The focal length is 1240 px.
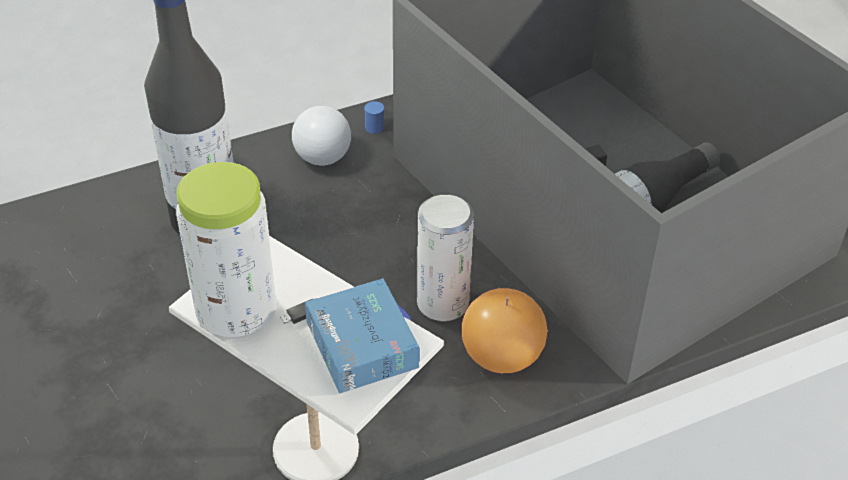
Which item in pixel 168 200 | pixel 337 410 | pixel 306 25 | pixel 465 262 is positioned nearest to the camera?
pixel 337 410

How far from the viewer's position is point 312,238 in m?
1.331

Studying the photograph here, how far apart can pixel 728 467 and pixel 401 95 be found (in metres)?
0.664

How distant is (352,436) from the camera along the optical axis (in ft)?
3.750

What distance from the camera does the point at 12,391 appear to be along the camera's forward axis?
1185mm

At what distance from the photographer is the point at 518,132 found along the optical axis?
3.839ft

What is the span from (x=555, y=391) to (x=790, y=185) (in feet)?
0.962

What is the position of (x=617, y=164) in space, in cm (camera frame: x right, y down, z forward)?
(22.1, -8.6, 141.3)

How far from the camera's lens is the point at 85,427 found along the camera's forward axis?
115.7 centimetres

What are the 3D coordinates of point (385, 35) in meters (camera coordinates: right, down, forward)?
(-0.095, -0.504, 3.044)

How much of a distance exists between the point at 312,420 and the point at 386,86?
6.171 feet

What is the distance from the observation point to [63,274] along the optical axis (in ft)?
4.234

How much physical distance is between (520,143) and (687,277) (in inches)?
7.89

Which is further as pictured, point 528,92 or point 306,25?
point 306,25

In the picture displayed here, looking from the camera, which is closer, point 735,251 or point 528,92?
point 735,251

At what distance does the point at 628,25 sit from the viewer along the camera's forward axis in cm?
143.7

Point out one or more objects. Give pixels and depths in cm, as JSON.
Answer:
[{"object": "can", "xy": [444, 257], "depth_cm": 117.8}, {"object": "ball", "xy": [321, 135], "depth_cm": 136.3}]

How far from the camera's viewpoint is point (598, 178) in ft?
3.575
